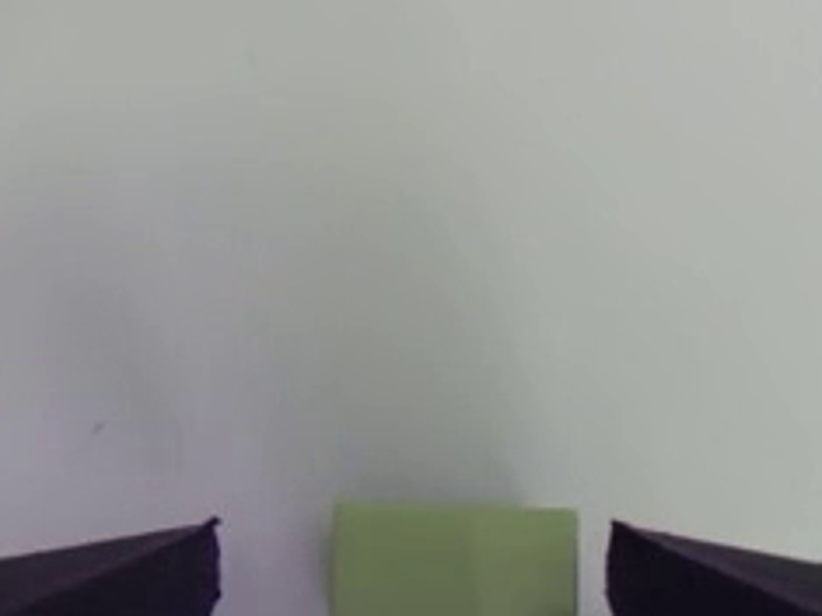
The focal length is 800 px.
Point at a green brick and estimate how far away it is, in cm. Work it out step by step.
Location: (456, 579)
Edges: (327, 593), (578, 593)
Span in pixels = 578 − 327 = 251 px
True span ≈ 3.2 cm
Distance = focal length × true span ÷ span in pixels = 800 × 3.2 ÷ 251 = 10.2 cm
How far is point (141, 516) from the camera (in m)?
0.129
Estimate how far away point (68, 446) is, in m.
0.132
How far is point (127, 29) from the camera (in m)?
0.159
